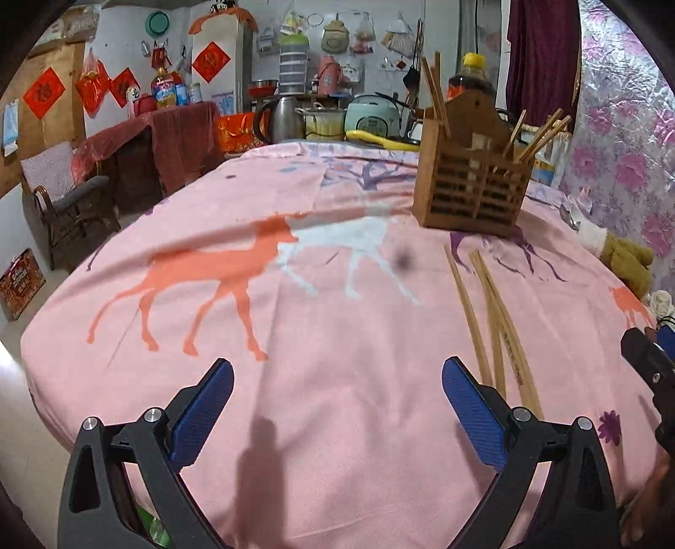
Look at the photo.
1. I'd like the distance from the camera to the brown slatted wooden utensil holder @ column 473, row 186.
Approx. 27.3 cm
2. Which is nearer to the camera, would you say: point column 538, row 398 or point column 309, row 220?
Point column 538, row 398
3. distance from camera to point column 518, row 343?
Approx. 17.4 cm
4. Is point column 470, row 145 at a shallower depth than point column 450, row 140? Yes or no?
No
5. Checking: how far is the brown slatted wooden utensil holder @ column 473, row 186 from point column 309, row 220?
Approx. 20.6 cm
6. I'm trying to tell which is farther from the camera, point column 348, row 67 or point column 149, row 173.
Point column 348, row 67
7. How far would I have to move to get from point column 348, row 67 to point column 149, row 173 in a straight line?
Approx. 189.0 cm
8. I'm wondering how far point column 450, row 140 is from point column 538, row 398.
Approx. 27.0 cm
